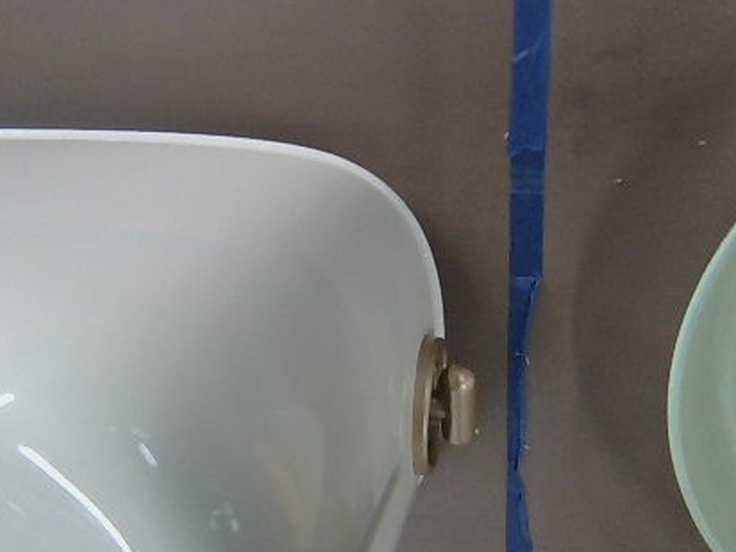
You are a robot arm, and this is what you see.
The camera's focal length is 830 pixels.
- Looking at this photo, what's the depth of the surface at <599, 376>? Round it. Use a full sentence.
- Relative to the camera, the surface at <599, 376> sits at a depth of 0.27 meters.
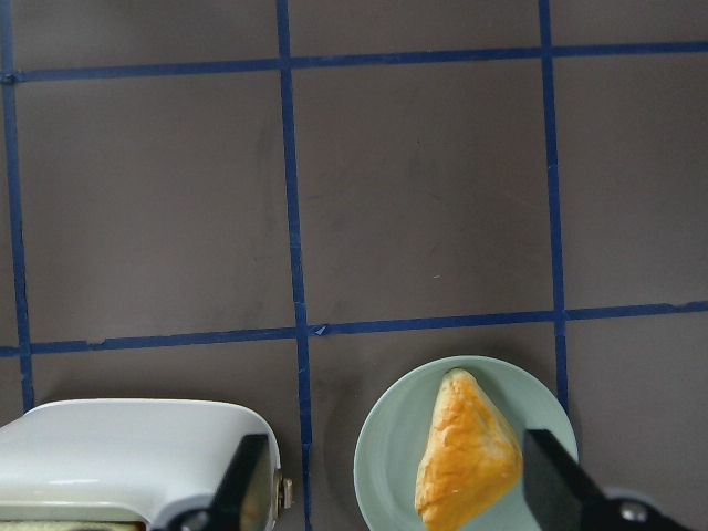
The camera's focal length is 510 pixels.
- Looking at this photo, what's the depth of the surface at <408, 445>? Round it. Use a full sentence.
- Relative to the camera, the surface at <408, 445> sits at a depth of 0.47 meters.
